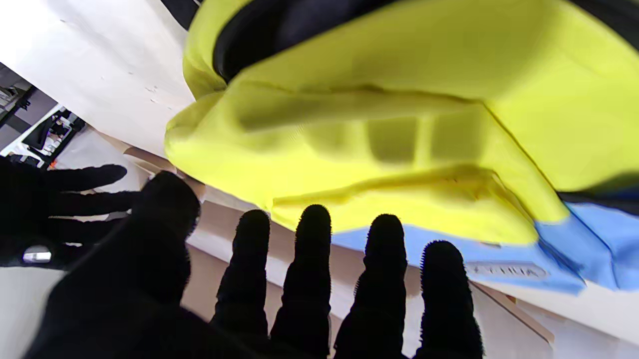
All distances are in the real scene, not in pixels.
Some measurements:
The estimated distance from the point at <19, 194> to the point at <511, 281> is seventeen inches.
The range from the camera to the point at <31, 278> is thirty inches.
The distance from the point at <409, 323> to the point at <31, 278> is forty inches.
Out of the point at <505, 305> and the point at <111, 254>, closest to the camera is the point at <111, 254>.
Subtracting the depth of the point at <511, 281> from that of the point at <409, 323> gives twelve inches.
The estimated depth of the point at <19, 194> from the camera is nine inches.
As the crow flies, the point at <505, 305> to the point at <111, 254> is twenty-seven inches.
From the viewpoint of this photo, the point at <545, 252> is seven inches away.
